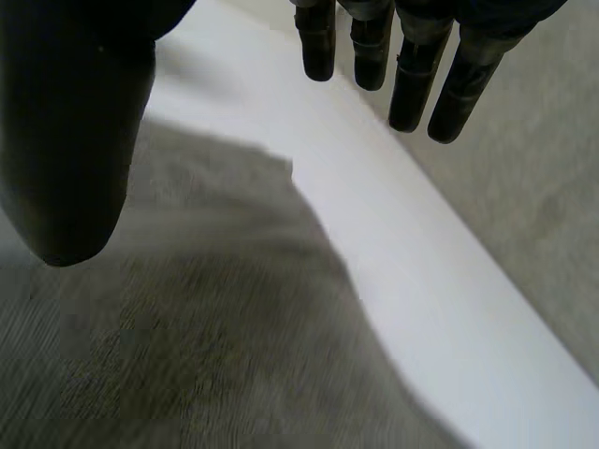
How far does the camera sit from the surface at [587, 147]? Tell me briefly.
Estimated at 0.507 m.
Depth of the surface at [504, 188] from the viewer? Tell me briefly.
Roughly 0.582 m.
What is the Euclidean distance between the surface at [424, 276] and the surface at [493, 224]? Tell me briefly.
0.240 m
